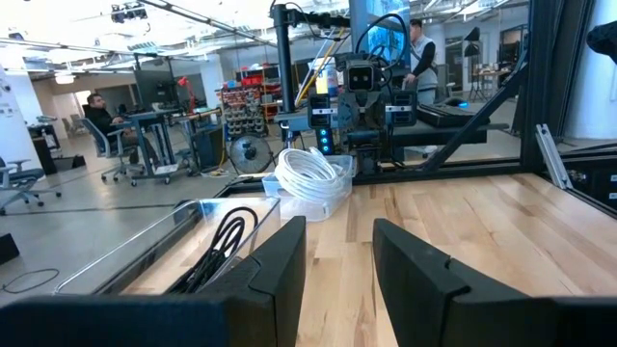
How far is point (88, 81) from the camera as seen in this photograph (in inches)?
165.56

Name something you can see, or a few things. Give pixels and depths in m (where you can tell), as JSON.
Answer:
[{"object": "standing person", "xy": [419, 48]}, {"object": "seated person", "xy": [96, 104], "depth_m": 3.600}]

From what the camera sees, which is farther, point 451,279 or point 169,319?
point 451,279

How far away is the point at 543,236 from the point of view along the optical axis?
0.34m

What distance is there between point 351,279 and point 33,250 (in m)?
2.88

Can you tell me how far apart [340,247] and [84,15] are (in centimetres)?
488.1

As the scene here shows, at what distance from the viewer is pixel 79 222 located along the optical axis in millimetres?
2584

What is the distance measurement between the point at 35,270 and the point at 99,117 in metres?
2.10

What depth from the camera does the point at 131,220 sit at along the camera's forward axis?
245.3 centimetres

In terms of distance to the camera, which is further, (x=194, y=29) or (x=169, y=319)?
(x=194, y=29)

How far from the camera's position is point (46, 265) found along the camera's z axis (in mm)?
2042

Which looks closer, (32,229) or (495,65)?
(32,229)

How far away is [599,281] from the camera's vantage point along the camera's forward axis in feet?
0.90

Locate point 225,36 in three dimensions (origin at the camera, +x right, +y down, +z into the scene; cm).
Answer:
(-108.4, -176.1, 390.2)

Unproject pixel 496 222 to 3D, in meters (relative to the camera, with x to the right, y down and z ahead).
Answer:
(0.225, 0.056, 0.376)

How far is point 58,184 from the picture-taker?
12.011 feet

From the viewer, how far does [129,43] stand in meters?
3.96

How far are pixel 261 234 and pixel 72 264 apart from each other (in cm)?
219.6
